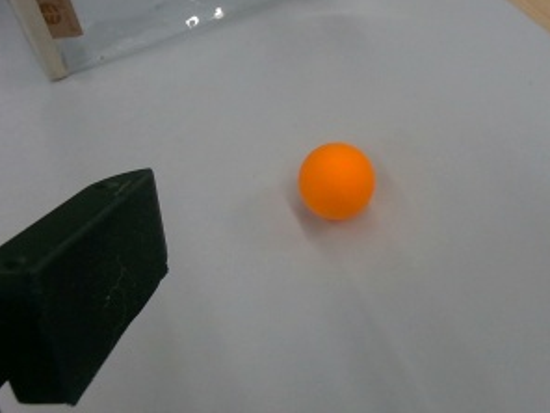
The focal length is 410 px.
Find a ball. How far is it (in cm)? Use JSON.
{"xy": [339, 181], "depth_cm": 19.6}
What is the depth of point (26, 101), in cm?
26.0
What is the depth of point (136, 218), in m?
0.08
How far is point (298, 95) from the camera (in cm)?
27.0
